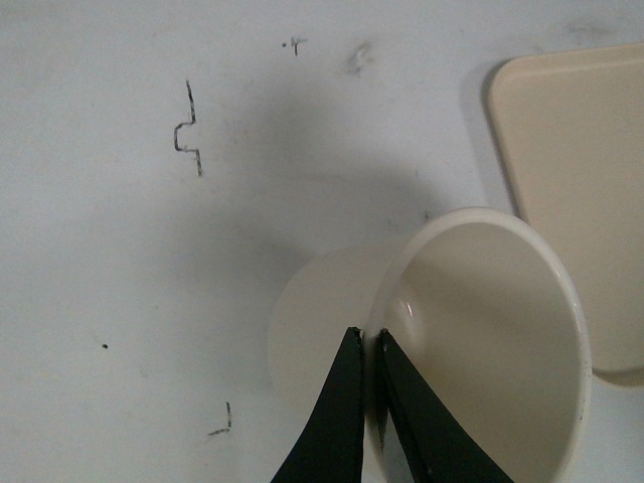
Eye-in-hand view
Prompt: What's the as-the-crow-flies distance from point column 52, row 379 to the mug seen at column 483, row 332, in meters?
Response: About 0.225 m.

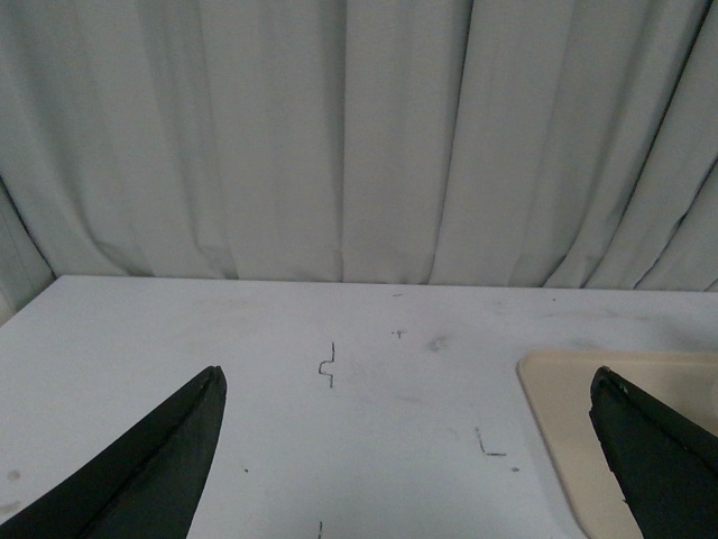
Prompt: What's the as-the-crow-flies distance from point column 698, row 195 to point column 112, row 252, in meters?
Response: About 0.737 m.

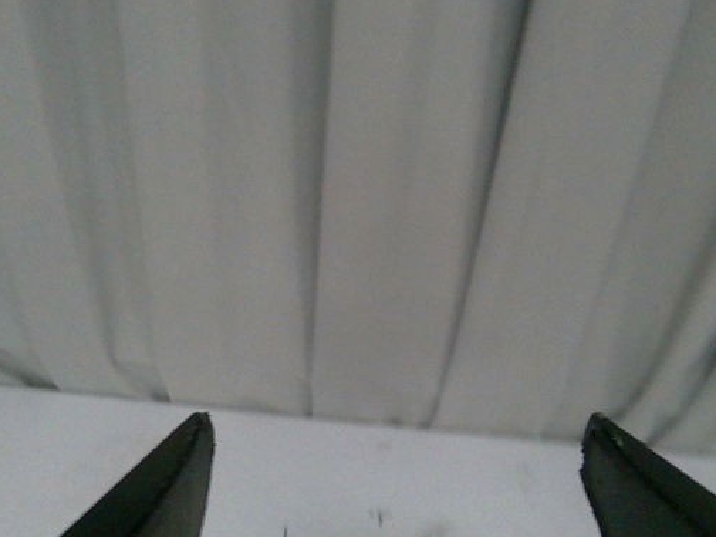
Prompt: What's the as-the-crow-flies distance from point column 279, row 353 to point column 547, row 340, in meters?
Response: About 0.223 m.

